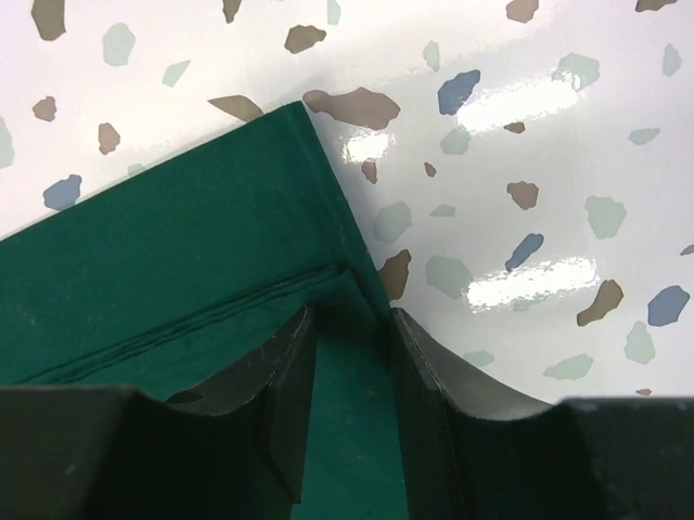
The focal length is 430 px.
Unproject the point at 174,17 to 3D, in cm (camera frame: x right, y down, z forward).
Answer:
(-5.9, -8.0, 13.6)

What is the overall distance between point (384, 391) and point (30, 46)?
0.573 feet

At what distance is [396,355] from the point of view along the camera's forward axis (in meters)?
0.12

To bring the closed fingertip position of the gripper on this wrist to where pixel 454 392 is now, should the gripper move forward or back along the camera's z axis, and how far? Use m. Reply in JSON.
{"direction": "back", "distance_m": 0.074}

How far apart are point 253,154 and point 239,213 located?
2.1cm

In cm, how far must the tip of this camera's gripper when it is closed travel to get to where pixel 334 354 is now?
2.0

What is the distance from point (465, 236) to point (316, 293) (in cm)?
5.6

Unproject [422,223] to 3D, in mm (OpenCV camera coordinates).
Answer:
(23, -15, 148)

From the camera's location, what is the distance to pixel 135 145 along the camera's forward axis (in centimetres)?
15.1

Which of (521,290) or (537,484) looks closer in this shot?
(537,484)

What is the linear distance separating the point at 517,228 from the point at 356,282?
2.29 inches

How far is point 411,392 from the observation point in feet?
0.30

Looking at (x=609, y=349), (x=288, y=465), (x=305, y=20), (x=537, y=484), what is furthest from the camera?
(x=609, y=349)

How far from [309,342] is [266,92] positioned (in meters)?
0.08

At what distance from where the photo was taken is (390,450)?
0.567 feet

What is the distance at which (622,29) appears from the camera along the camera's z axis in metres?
0.12

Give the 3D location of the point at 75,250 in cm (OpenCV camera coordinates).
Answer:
(-10.8, -0.6, 16.3)

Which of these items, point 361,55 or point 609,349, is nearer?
point 361,55

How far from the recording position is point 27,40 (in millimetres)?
144

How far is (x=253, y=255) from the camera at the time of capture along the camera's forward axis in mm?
153

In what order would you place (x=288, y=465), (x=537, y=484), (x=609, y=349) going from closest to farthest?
(x=537, y=484), (x=288, y=465), (x=609, y=349)

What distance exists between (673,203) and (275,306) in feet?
0.45

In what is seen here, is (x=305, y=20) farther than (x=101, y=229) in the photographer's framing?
No

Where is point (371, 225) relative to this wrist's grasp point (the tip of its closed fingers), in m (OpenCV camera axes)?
(0.007, -0.032, 0.001)

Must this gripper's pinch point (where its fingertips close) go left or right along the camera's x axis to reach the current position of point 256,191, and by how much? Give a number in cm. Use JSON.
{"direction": "left", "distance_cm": 3.2}

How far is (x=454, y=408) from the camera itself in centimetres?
6.2

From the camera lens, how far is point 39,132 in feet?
0.50
